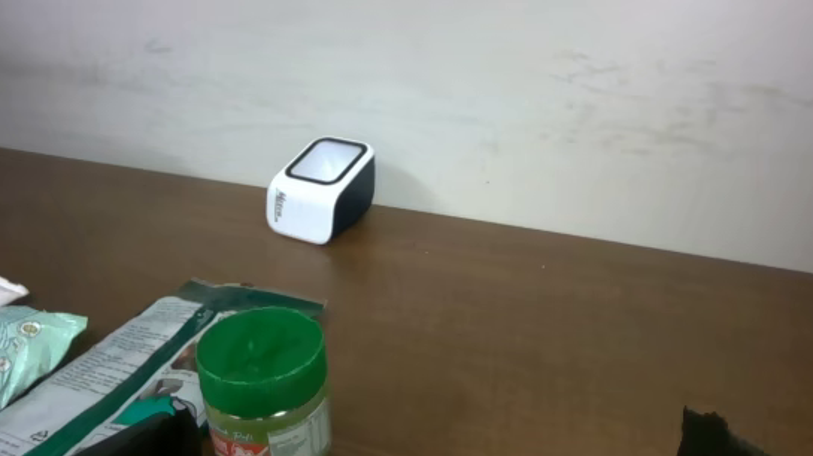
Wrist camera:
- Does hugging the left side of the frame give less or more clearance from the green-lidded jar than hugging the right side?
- less
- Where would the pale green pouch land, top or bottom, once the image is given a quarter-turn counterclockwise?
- bottom
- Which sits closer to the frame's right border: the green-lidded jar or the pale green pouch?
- the green-lidded jar
